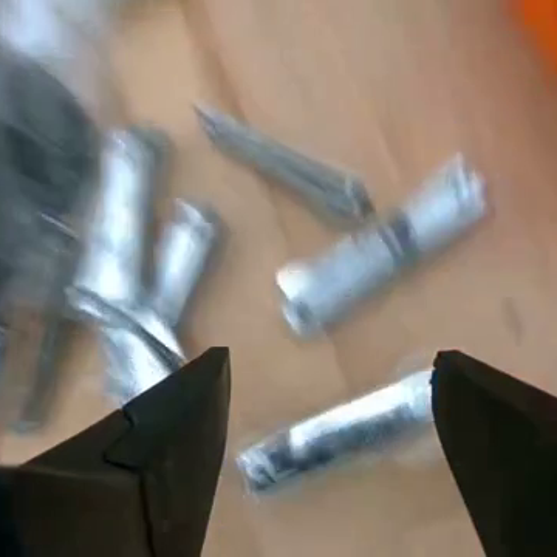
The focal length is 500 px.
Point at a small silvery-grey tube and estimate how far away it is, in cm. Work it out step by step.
Position in the image: (333, 430)
Endpoints: (331, 409), (351, 455)
Span in pixels = sqrt((351 - 331)^2 + (455 - 409)^2) = 50 px
True span ≈ 1.6 cm
Distance = focal length * true span / span in pixels = 500 * 1.6 / 50 = 16.0 cm
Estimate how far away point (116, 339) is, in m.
0.180
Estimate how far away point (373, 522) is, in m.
0.160
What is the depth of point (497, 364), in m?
0.160
